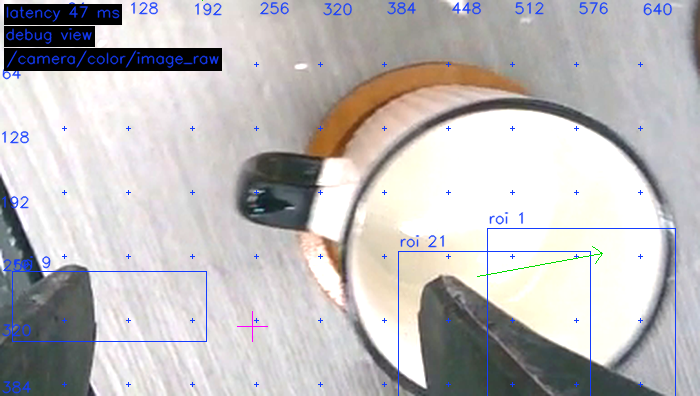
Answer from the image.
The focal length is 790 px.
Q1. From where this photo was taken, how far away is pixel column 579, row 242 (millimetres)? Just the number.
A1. 268

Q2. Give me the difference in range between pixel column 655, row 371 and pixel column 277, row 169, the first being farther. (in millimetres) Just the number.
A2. 108

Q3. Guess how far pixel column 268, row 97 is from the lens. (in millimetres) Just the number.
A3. 306

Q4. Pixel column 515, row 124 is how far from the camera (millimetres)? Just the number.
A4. 290

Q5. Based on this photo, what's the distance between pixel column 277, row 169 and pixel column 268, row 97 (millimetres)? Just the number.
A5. 81

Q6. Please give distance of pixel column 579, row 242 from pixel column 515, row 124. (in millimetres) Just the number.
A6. 49

